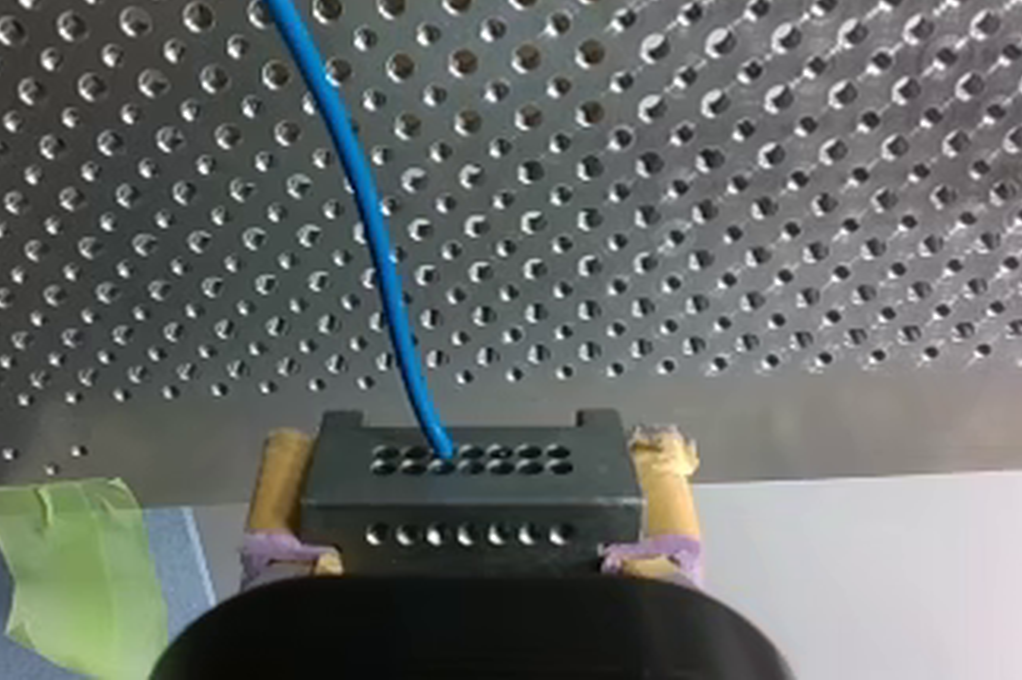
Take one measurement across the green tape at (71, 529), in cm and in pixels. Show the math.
Physical size ≈ 7.1 cm
Opposite edges: (14, 593), (153, 561)
Size in the image = √((153 - 14)² + (593 - 561)²) = 143 px
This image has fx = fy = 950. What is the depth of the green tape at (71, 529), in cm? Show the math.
Depth = focal length × physical size / size in the image = 950 × 7.1 / 143 = 47.2 cm
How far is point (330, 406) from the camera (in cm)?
39.1
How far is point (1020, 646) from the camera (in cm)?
50.0
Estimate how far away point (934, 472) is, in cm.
40.8
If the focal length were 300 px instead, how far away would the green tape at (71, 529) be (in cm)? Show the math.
Depth = focal length × physical size / size in the image = 300 × 7.1 / 143 = 14.9 cm
